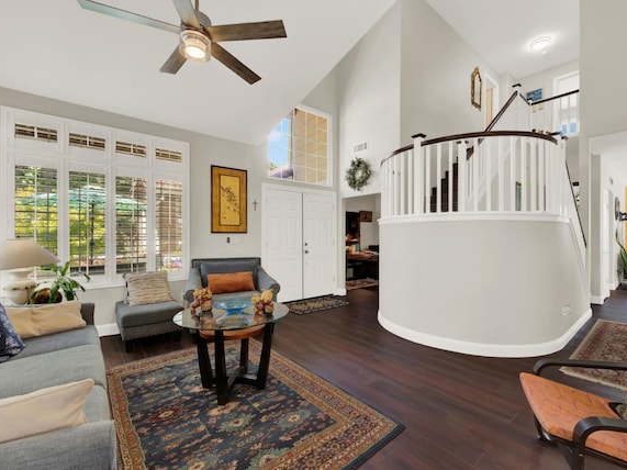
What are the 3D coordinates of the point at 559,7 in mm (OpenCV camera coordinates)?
(4840, -4475, 5748)

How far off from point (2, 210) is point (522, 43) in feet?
32.2

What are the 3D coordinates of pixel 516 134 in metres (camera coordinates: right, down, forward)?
(2.18, -1.07, 3.14)

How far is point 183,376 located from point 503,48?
360 inches

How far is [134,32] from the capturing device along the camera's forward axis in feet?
10.1

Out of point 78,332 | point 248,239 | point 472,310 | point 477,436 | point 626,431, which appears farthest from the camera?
point 248,239

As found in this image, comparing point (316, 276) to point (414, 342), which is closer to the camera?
point (414, 342)

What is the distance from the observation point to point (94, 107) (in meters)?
3.83

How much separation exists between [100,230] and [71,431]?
11.6ft

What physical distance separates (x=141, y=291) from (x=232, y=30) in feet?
10.3

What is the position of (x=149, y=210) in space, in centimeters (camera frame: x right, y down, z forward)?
(-224, -34, 421)

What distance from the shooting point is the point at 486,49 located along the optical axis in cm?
709

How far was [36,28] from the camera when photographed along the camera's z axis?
289 centimetres

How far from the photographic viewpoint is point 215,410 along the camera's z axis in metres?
2.23

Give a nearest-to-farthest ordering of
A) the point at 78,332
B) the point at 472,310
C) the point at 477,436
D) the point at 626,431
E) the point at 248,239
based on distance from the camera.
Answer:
the point at 626,431 < the point at 477,436 < the point at 78,332 < the point at 472,310 < the point at 248,239

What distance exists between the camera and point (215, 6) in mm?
3031

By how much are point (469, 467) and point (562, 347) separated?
8.24 feet

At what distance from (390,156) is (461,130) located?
361cm

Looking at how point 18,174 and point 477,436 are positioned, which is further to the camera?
point 18,174

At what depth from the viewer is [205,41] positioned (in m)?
2.23

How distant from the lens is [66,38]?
300cm

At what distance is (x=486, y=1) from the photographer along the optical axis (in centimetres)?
565

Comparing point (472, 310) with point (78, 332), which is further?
point (472, 310)
